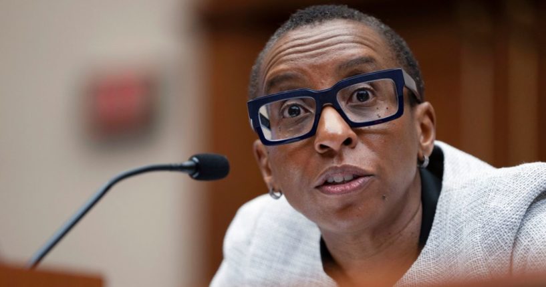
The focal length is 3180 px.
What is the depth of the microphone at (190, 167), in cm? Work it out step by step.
Edge pixels: (29, 262), (230, 165)
Actual span across the line of sight: about 20.6 cm
Span in the image = sqrt((230 - 29)^2 + (262 - 165)^2) = 223 px
Depth = focal length * actual span / span in the image = 3180 * 20.6 / 223 = 293.8 cm
